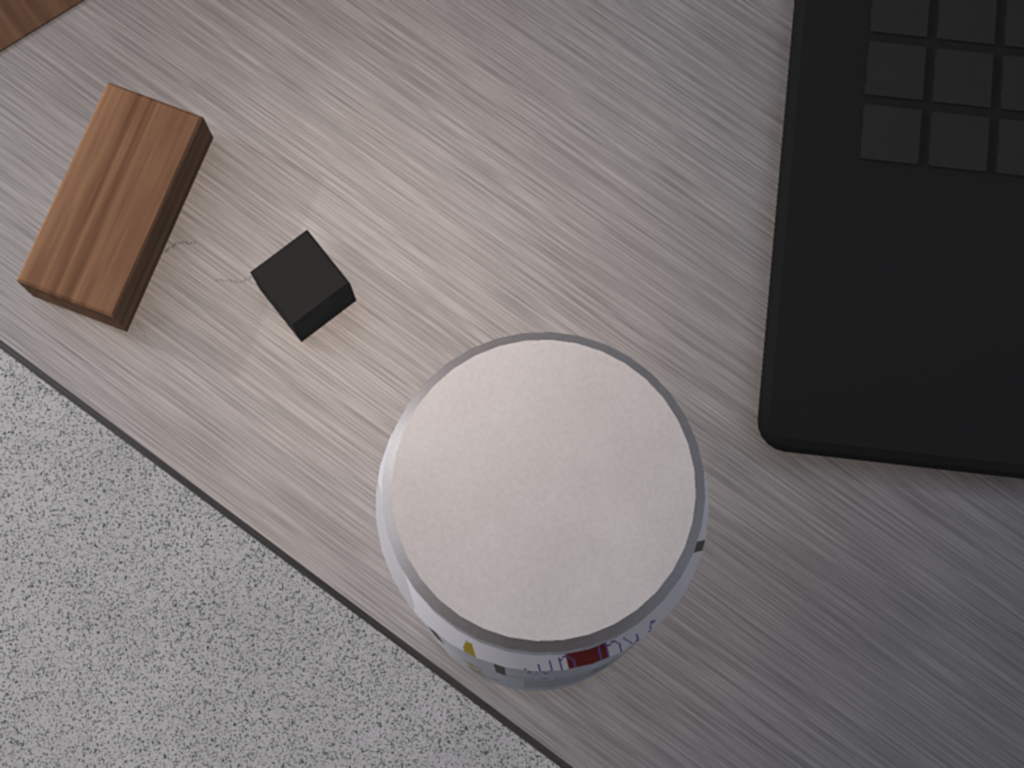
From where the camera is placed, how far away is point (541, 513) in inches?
12.36

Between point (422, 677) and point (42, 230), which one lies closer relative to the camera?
point (42, 230)

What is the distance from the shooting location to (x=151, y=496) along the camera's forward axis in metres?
1.20

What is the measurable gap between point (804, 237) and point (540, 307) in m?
0.08

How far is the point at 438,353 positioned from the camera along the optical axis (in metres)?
0.48

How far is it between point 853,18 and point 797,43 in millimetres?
17

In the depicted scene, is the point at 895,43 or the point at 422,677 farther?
the point at 422,677

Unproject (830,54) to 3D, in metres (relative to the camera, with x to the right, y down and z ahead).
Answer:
(0.090, -0.093, 0.482)

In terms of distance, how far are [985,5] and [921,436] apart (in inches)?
4.97

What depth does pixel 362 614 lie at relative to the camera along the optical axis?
1.518 ft

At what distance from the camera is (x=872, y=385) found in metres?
0.46

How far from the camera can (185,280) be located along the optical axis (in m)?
0.48

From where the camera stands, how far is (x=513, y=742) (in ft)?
3.83

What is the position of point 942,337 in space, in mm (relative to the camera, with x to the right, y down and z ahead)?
(117, -13, 465)

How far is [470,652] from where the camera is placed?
328 millimetres

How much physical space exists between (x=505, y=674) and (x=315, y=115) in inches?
7.75

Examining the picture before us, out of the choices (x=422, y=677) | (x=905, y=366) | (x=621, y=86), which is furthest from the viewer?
(x=422, y=677)
